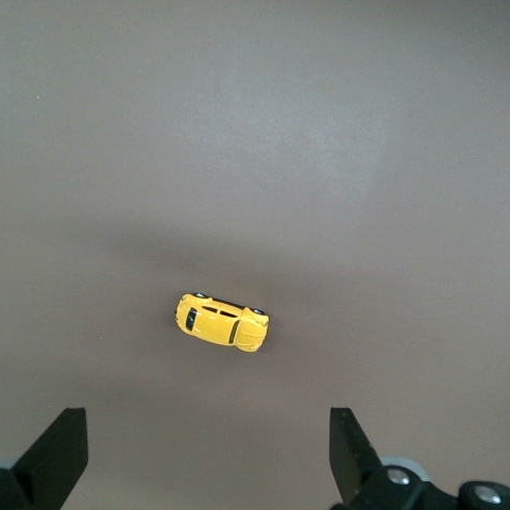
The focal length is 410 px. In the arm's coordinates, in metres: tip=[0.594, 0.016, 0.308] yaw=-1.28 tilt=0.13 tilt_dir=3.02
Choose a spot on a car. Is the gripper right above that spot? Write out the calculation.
Car: at (223, 322)
Spot straight below the gripper: (241, 256)
Error right in the picture ~ -0.020 m
Error up in the picture ~ -0.066 m
Picture right, in the arm's axes = (cos(yaw), sin(yaw)) = (cos(-1.28), sin(-1.28)) = (0.287, -0.958)
Picture up, in the arm's axes = (-sin(yaw), cos(yaw)) = (0.958, 0.287)
Move = error right * picture right + error up * picture up = -0.020 * (0.287, -0.958) + (-0.066) * (0.958, 0.287) = (-0.069, 0.000) m
Target = tip + move = (0.594, 0.016) + (-0.069, 0.000) = (0.525, 0.016) m
Distance to move = sqrt((-0.069)**2 + 0.000**2) = 0.069 m
Lined up (within 0.02 m)? 0.069 >= 0.02, so no
